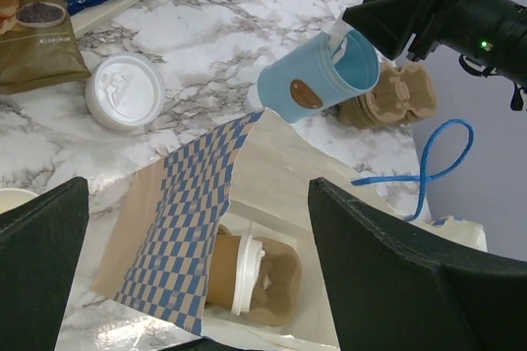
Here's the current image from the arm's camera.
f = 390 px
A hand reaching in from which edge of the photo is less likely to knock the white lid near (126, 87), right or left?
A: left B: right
B
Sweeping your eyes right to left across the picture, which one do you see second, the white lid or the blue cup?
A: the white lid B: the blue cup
A
